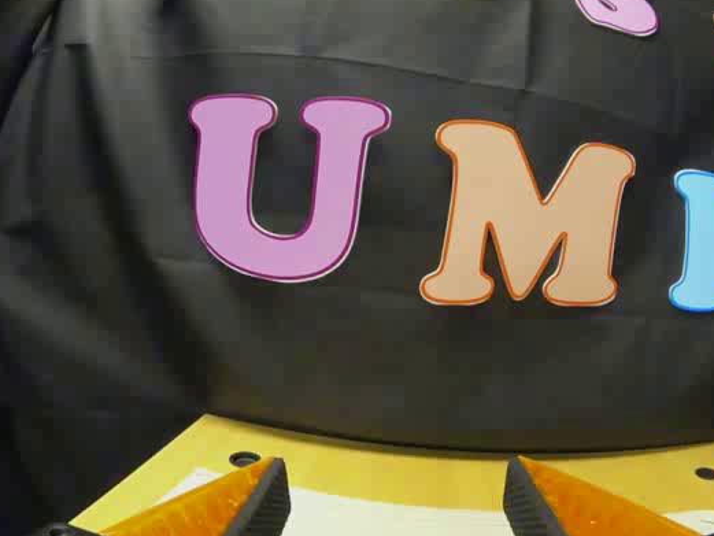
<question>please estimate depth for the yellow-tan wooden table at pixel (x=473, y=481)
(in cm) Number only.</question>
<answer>53.4</answer>
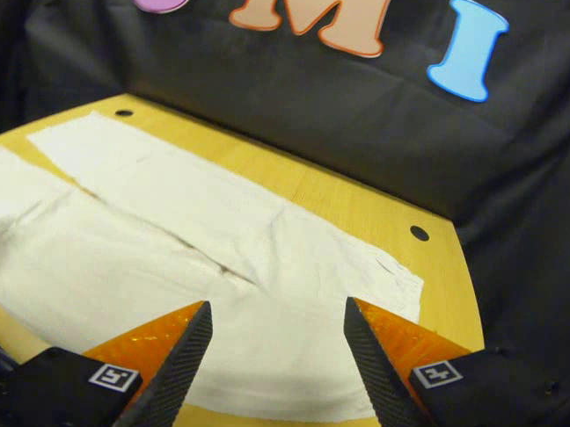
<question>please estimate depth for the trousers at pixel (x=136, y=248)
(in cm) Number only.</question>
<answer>34.7</answer>
